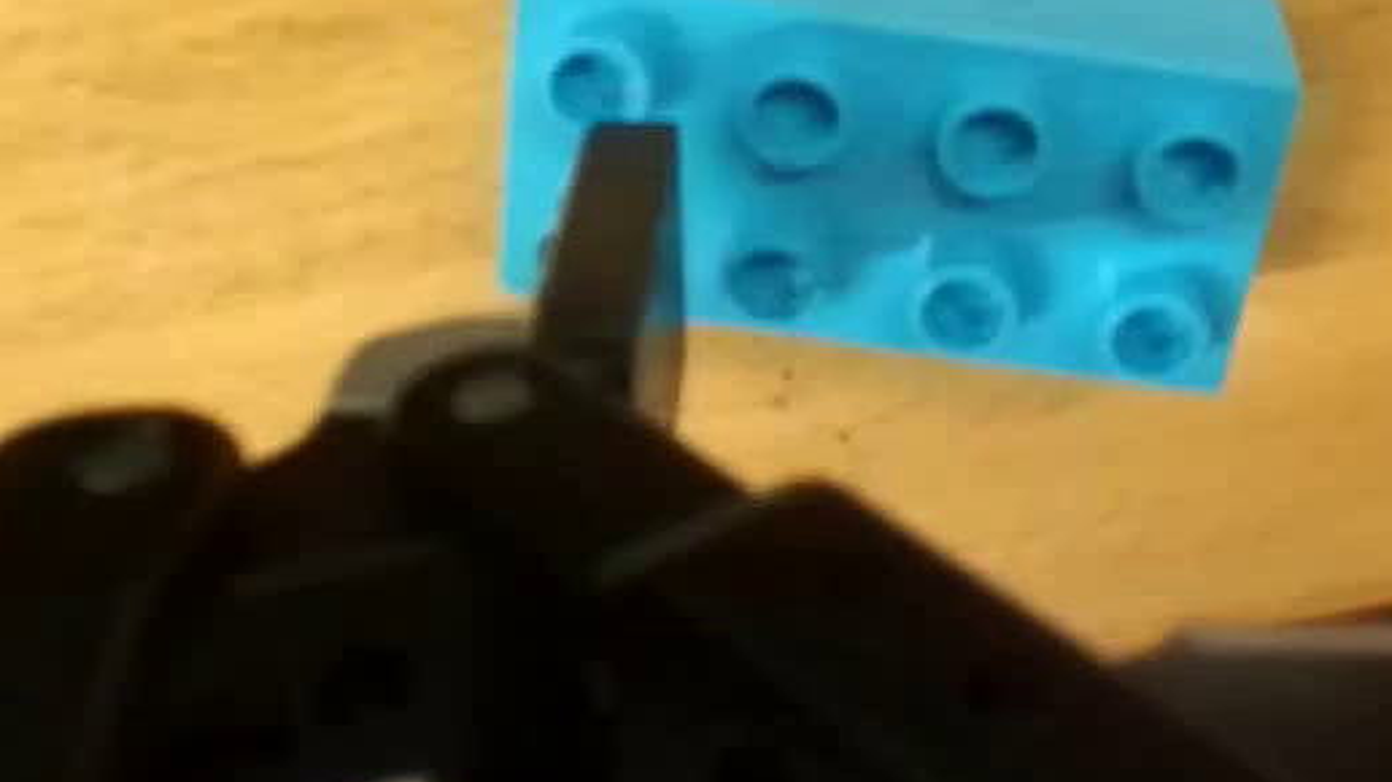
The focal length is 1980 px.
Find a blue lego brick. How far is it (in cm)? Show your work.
Pixel: (986, 122)
Edges: (512, 85), (1272, 196)
Size in the image = √((1272 − 512)² + (196 − 85)²) = 768 px
Physical size ≈ 6.9 cm
Distance from the camera = focal length × physical size ÷ size in the image = 1980 × 6.9 ÷ 768 = 17.8 cm
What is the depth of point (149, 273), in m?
0.222
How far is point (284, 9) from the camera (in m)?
0.203
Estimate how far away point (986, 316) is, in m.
0.183
